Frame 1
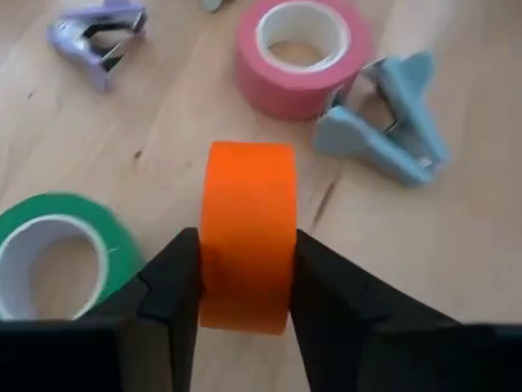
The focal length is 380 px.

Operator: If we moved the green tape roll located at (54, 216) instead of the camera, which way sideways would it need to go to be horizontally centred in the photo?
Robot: right
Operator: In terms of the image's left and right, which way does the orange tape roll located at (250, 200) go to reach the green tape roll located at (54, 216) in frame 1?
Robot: left
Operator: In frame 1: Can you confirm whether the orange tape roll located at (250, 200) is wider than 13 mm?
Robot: Yes.
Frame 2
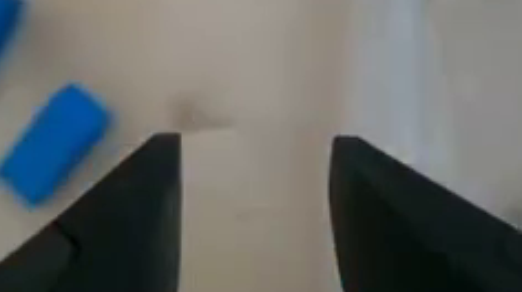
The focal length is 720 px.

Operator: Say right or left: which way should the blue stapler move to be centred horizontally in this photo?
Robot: right
